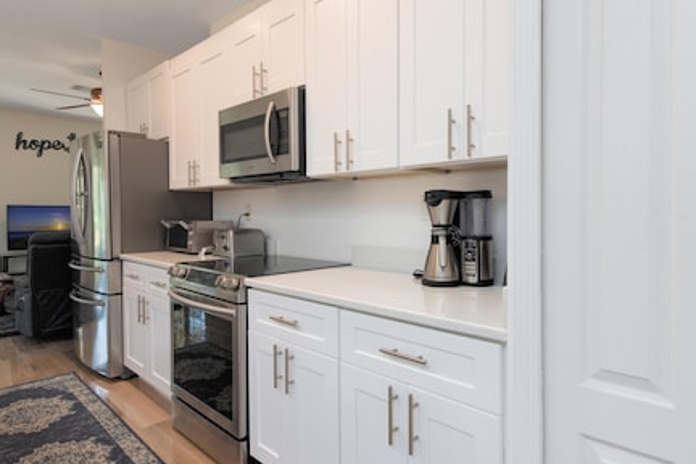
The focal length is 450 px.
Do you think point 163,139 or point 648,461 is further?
point 163,139

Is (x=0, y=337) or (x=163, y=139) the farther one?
(x=0, y=337)

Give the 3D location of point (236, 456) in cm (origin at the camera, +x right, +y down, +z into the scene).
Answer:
(-49, 101, 211)

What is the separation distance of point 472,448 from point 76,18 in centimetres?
402

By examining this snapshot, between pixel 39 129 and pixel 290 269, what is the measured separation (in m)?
6.49

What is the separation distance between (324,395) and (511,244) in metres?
0.99

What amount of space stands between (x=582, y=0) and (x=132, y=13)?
3486mm

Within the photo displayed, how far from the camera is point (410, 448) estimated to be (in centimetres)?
135

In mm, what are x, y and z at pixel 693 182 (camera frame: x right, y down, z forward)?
(610, -87, 735)

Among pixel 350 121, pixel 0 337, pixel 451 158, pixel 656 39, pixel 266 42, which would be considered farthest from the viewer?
pixel 0 337

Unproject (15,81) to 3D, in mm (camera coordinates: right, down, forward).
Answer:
(-3546, -1632, 5338)

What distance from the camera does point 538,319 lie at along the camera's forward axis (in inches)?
37.5

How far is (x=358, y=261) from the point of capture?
2.40 metres

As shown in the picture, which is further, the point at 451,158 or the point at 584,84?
the point at 451,158

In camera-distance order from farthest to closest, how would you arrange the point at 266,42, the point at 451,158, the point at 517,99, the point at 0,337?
1. the point at 0,337
2. the point at 266,42
3. the point at 451,158
4. the point at 517,99

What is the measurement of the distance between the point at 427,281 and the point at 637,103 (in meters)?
1.10

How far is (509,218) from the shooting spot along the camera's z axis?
3.22 feet

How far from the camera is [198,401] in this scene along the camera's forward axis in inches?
93.6

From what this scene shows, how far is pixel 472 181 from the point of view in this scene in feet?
6.26

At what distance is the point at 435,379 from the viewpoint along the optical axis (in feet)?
4.18

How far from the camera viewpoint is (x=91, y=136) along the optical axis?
3.51 meters

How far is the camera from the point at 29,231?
680 cm

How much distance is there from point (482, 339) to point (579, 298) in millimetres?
313
